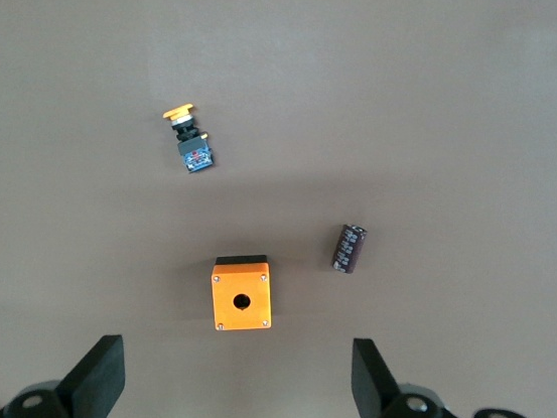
Tell me the distance between the camera and the spot at pixel [497, 388].
A) 62.3 centimeters
B) 36.0 centimeters
C) 20.8 centimeters
D) 12.1 centimeters
A
Does the spot at pixel [434, 328] lie beyond 97 centimeters of the camera?
A) Yes
B) No
B
camera to the spot at pixel [469, 363] longer than camera to the spot at pixel [332, 76]?
A) No
B) Yes
B
Please estimate how far the spot at pixel [332, 76] lies from the spot at pixel [469, 363].
A) 95.1 centimeters
B) 48.0 centimeters
B
